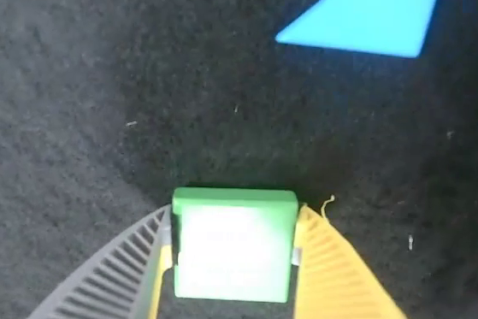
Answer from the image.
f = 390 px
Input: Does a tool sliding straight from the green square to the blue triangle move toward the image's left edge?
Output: No.
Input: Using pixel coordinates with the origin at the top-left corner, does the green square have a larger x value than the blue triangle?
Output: No.
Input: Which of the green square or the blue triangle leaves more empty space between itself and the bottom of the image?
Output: The blue triangle.
